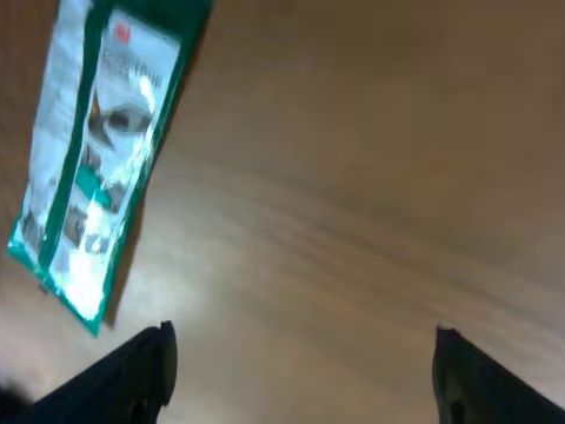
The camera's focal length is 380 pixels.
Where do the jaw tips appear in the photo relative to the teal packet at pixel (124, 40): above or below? below
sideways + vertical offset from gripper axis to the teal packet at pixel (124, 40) left 119 millimetres / up 69 millimetres
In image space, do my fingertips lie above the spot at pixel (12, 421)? yes
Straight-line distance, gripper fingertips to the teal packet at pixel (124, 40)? roughly 256 millimetres
